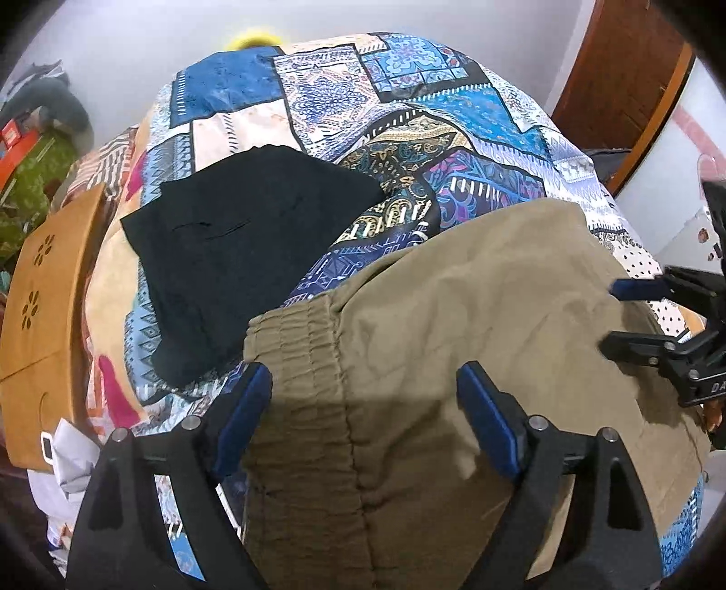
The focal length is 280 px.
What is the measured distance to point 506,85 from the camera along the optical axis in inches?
14.92

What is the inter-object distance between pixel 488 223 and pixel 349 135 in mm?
260

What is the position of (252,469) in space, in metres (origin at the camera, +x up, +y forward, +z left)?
(-0.072, 0.091, 0.046)

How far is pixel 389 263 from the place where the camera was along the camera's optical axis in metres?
0.147

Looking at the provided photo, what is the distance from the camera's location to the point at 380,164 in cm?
26.7

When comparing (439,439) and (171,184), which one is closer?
(439,439)

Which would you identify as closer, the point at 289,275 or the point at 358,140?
the point at 289,275

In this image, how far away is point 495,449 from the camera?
0.227 feet

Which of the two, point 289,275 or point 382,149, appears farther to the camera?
point 382,149

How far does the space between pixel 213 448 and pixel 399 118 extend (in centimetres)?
36.9

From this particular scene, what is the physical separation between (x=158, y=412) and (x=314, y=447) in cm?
17.8

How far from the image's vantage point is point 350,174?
0.868 feet

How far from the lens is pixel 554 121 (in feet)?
5.014

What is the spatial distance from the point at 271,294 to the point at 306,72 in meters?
0.439

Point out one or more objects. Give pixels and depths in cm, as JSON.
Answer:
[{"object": "folded black garment", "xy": [236, 253], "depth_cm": 24.9}, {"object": "bed", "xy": [408, 113], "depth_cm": 29.9}]

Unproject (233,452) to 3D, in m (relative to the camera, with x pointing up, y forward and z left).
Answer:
(-0.048, 0.067, 0.040)

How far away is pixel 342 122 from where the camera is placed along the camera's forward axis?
37.0 centimetres

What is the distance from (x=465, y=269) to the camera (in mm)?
139
